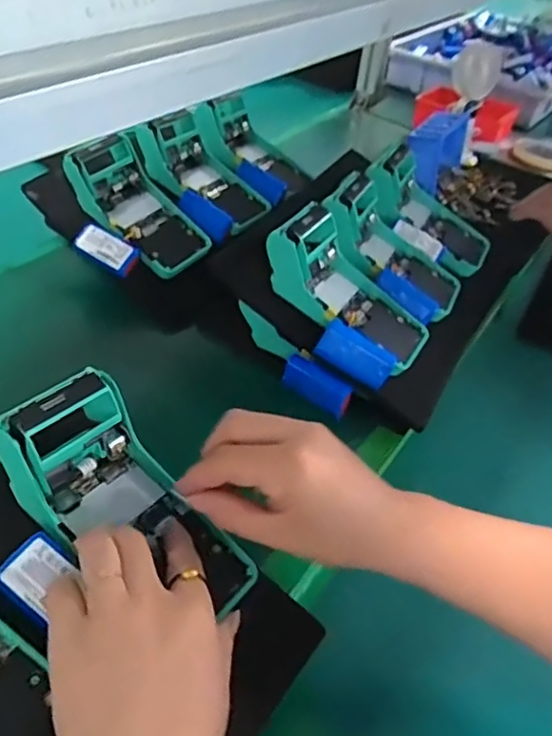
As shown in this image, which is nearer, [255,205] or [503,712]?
[503,712]

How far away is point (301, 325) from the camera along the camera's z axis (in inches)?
22.29

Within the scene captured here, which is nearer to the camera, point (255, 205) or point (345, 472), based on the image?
point (345, 472)

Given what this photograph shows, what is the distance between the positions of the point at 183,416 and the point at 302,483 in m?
0.456

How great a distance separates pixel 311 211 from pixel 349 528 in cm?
33.1

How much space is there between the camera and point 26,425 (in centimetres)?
33.5

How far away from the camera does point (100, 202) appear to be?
2.220ft

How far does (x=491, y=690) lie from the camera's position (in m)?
0.382

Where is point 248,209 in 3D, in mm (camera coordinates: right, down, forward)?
(-33, -195, 745)

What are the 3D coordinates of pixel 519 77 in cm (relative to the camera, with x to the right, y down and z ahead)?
(49.4, -59.2, 123.8)

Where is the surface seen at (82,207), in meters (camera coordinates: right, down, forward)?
(-0.218, -0.181, 0.678)

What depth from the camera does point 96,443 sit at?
1.259ft

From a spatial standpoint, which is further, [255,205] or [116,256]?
[255,205]

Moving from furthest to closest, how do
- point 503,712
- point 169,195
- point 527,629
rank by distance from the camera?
point 169,195
point 503,712
point 527,629

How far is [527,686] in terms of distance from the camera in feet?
1.244

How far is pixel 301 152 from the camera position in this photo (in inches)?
52.18

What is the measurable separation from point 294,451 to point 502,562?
0.419ft

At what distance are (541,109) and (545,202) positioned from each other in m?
0.630

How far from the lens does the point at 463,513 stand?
1.112 feet

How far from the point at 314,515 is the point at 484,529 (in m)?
0.096

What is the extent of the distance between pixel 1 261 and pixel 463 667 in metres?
0.631

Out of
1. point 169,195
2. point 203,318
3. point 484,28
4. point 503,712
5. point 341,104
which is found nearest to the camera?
point 503,712

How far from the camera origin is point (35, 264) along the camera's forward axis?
0.721 m
